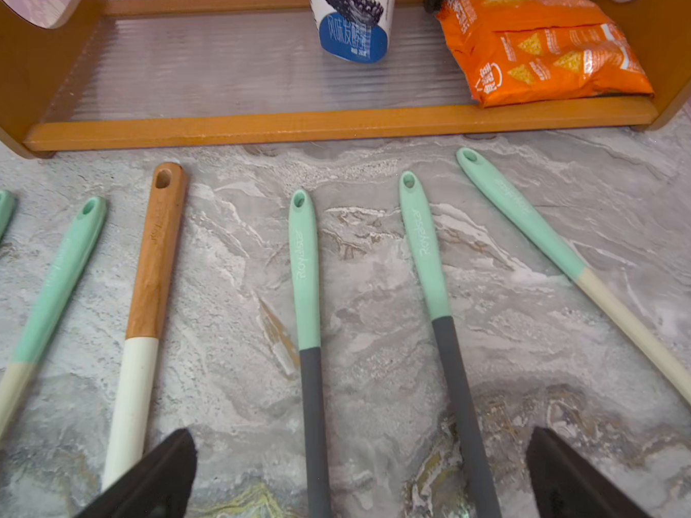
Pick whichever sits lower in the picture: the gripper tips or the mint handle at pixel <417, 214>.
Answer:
the gripper tips
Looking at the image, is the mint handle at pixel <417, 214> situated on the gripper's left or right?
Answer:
right
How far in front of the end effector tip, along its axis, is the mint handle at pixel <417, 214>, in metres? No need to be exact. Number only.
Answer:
0.15
